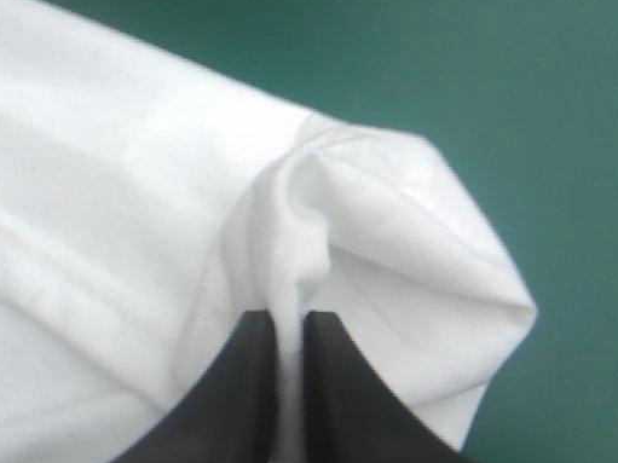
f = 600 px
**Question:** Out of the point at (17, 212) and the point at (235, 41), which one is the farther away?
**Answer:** The point at (235, 41) is further away.

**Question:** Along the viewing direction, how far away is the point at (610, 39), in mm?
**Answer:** Around 196 mm.

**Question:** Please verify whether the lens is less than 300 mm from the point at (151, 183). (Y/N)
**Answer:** Y.

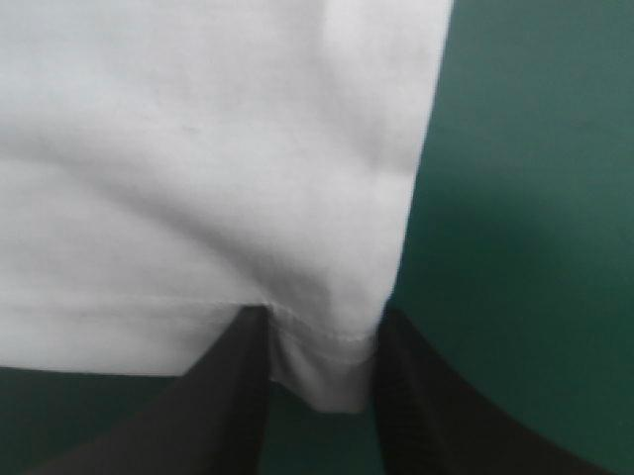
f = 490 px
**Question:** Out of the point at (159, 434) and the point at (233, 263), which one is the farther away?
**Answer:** The point at (233, 263) is further away.

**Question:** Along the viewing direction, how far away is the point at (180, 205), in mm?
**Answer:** Around 106 mm.

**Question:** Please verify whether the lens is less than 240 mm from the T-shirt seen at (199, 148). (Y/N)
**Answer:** Y.

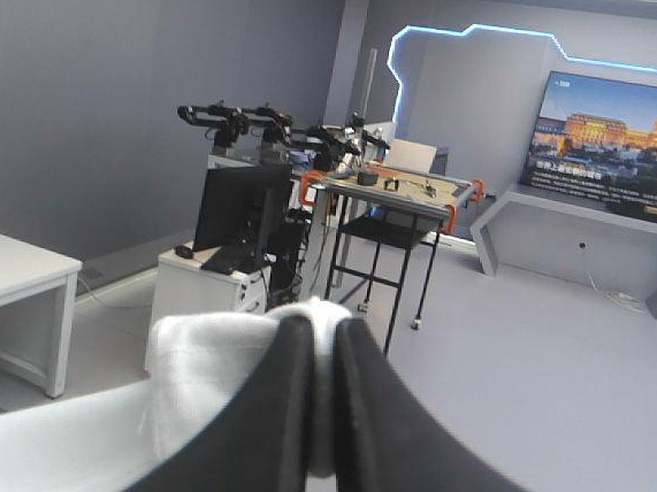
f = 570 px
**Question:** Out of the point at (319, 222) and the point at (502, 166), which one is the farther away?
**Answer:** The point at (502, 166) is further away.

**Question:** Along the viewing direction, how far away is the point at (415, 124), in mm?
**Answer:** Around 5669 mm.

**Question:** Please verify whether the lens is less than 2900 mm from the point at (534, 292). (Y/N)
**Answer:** N.

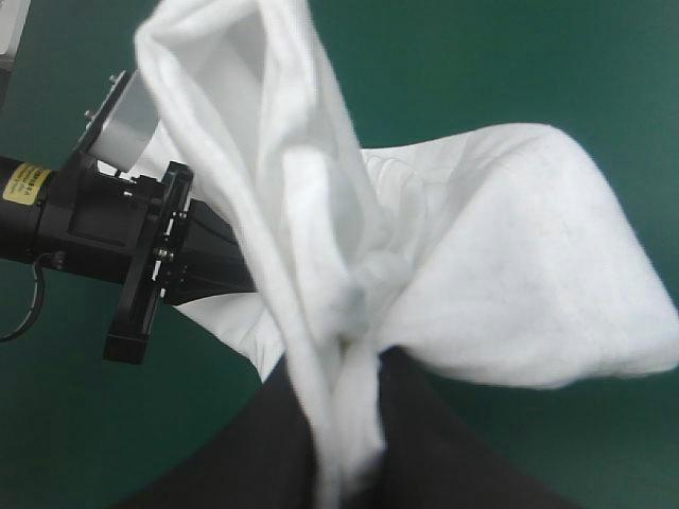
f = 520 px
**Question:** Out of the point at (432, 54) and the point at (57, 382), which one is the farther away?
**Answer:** The point at (57, 382) is further away.

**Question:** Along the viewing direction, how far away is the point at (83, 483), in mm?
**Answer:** Around 466 mm.

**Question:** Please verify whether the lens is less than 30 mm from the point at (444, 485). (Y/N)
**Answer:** N.

